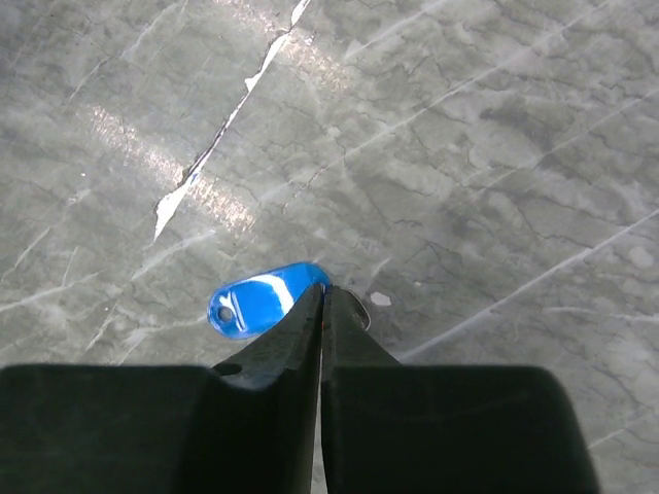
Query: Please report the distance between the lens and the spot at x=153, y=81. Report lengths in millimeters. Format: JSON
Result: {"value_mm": 144}
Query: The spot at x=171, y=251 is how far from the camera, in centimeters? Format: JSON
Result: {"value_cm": 15.6}
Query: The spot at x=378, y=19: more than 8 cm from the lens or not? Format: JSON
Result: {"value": true}
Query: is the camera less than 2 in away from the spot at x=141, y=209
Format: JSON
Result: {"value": false}
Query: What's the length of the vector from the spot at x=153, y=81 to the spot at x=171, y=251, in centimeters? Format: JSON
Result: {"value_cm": 6.2}
